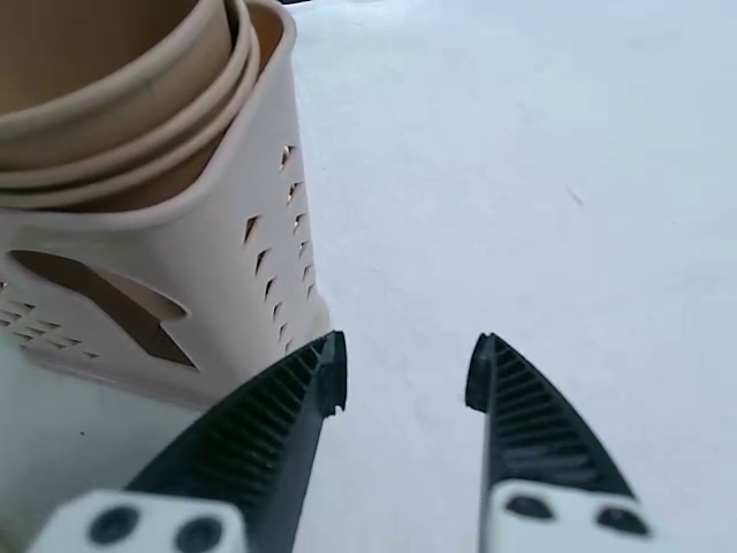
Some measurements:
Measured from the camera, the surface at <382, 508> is 0.217 m away.
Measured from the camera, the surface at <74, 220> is 0.106 m away.
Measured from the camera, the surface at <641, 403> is 0.236 m away.
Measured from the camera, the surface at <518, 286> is 0.268 m away.
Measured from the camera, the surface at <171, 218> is 0.104 m away.
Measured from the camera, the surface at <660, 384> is 0.240 m away.
